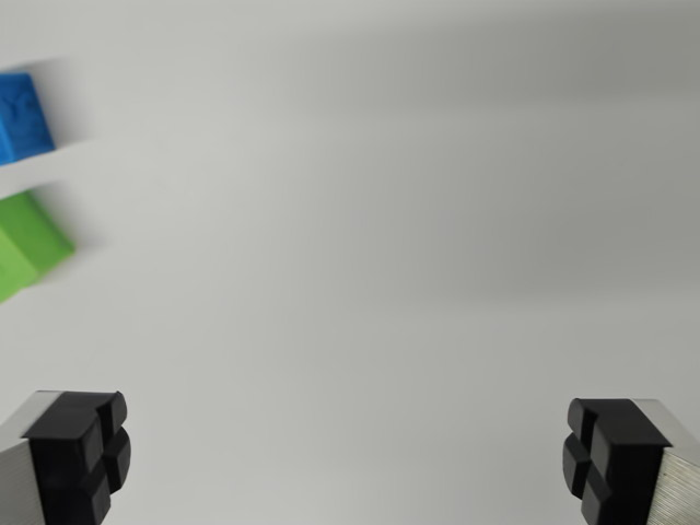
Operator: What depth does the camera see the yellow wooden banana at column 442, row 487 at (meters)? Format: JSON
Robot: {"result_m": null}
Operator: What depth would a depth sensor at the camera report for the plain pale table at column 372, row 219 (meters)? Format: JSON
Robot: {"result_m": 0.398}
Operator: What's the distance from my viewpoint to point column 636, row 78 (meters)? Format: JSON
Robot: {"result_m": 0.369}
Operator: Is there a green cube in this image? Format: JSON
Robot: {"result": true}
Operator: Does the photo show a blue cube? Format: JSON
Robot: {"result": true}
